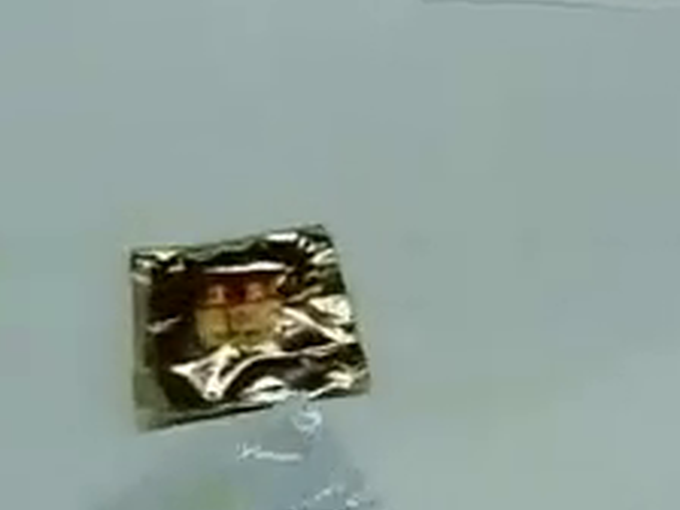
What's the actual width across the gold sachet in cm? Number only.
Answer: 6.5
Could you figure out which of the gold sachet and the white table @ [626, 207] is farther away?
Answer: white table
